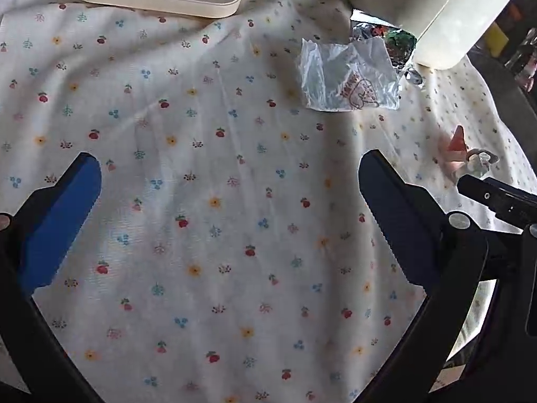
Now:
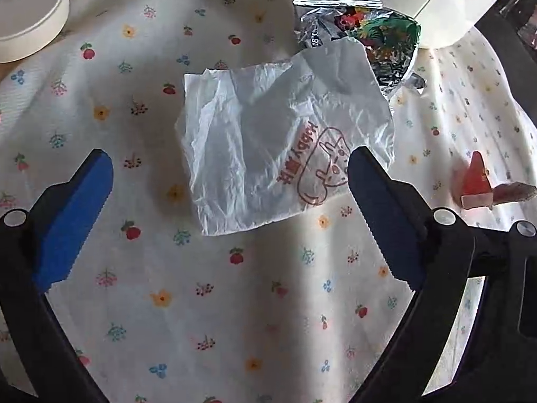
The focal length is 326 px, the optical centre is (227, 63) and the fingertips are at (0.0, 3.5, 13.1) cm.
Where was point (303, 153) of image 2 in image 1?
[352, 84]
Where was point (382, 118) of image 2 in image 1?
[392, 79]
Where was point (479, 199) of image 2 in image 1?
[458, 154]
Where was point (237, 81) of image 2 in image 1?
[321, 50]
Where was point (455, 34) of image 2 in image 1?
[450, 61]
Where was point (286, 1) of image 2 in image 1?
[344, 22]
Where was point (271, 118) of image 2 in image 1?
[337, 68]
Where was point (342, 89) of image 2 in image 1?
[372, 63]
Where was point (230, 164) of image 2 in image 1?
[319, 81]
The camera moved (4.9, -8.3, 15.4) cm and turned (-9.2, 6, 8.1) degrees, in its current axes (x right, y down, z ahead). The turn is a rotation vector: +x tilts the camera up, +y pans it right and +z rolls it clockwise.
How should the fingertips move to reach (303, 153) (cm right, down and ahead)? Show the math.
Match in image 1: (352, 84)
Lens distortion: small
Without the rotation = (352, 84) rotated by (9.2, -6, -8.1) degrees = (313, 17)
Disparity in y = 17 − 153 = -136 px
Pixels from centre = 17 − 63 = -46 px
Depth = (focal length × move down − pixels from centre × move ahead) ÷ disparity = (326 × (-8.3) − (-46) × 15.4) ÷ (-136) = (-2705.8 − (-708.4)) ÷ (-136) = -1997.4 ÷ (-136) = 14.7 cm
Right of the camera ≈ 3.6 cm
Down from the camera ≈ 4.2 cm
Offset = (right, down, depth) − fingertips = (3.6, 4.2, 14.7) − (0.0, 3.5, 13.1) = (3.6, 0.7, 1.6) cm
Would closing now pinch that exact spot? maybe
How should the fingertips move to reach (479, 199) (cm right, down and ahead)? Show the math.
Match in image 1: (458, 154)
Lens distortion: too large to triangulate
Depth ≈ 16.2 cm
Right of the camera ≈ 17.6 cm
Down from the camera ≈ 9.5 cm
Offset = (right, down, depth) − fingertips = (17.6, 9.5, 16.2) − (0.0, 3.5, 13.1) = (17.6, 6.0, 3.1) cm
Would closing now pinch that exact spot? no
